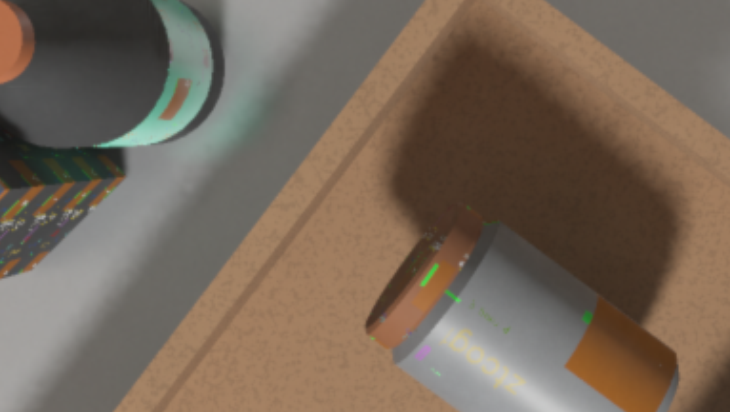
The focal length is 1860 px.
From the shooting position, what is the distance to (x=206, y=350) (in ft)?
2.985

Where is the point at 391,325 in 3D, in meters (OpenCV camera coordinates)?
(0.012, 0.052, 0.823)

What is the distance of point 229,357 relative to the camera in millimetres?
931

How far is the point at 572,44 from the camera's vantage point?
0.841m

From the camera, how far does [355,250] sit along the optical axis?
3.033 ft

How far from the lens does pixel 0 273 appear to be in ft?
2.855

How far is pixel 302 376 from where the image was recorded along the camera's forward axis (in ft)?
3.048

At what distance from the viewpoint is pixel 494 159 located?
3.009ft

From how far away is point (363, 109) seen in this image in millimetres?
849

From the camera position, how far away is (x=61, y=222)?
2.914 feet
